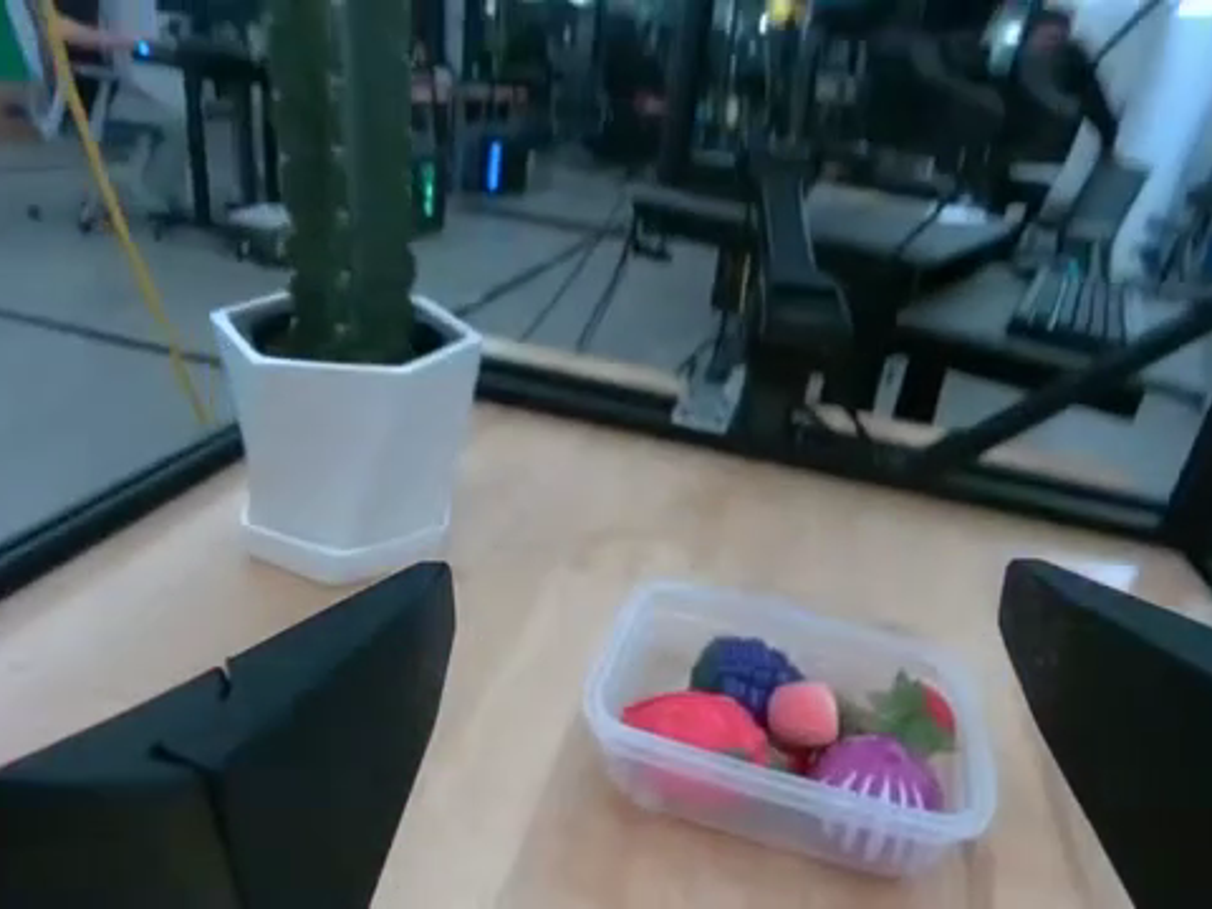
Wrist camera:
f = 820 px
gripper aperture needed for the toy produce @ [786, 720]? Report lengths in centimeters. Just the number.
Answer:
3.1
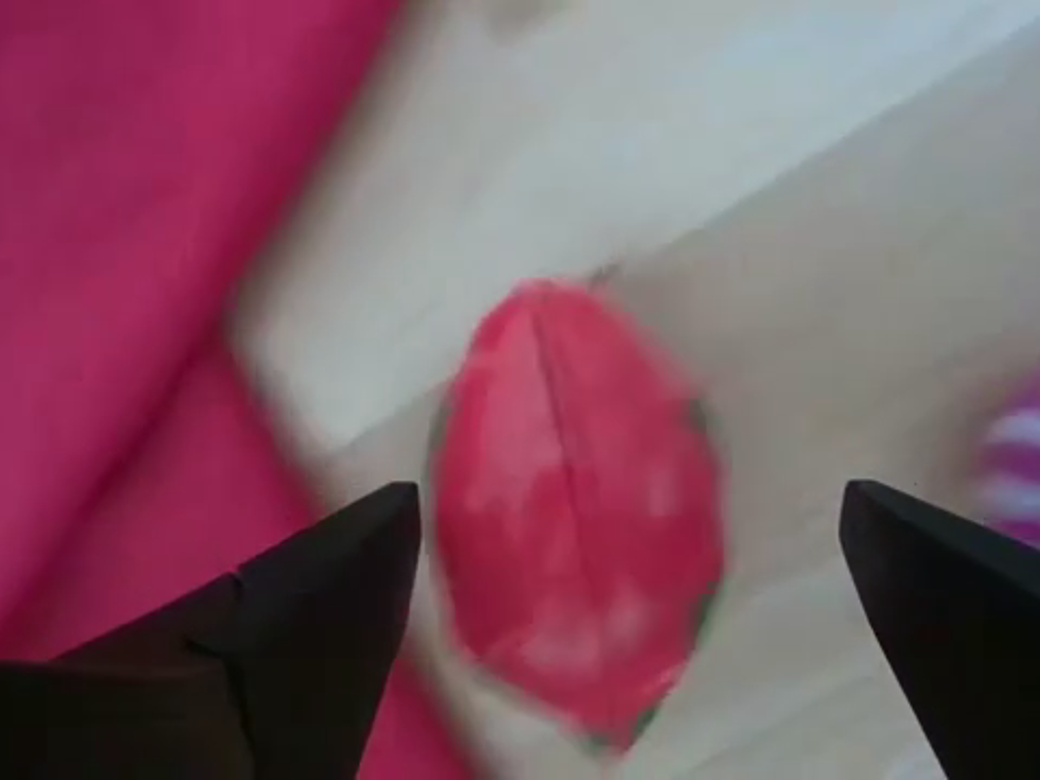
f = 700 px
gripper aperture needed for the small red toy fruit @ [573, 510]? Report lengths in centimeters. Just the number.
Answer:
4.9
